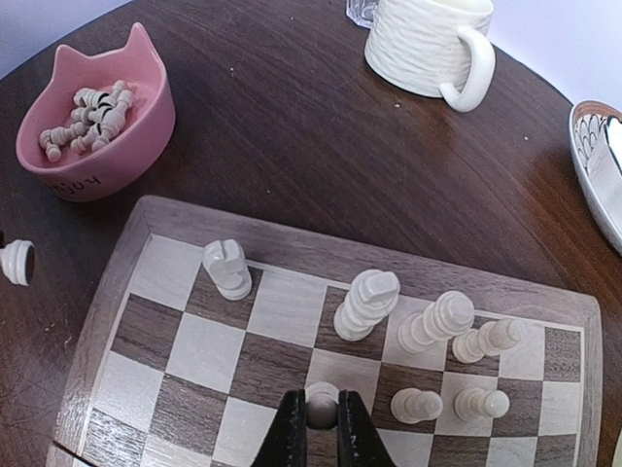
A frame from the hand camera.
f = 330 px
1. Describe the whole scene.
A chessboard with several white pieces sits on a dark wooden table, with black gripper fingers at a piece near the bottom of the view. A pink bowl with cat-like ears holding more pieces is at the upper left, and a white mug stands at the top. Part of a light-coloured basket or dish shows at the right edge.
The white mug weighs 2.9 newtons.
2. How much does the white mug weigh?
The white mug weighs 2.9 newtons.
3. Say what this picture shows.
A gripper is over a chessboard with white chess pieces on it, on a dark wooden table with a few other items around.
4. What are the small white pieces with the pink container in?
In the pink cat-eared bowl.
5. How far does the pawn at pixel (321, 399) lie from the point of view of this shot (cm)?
8.9
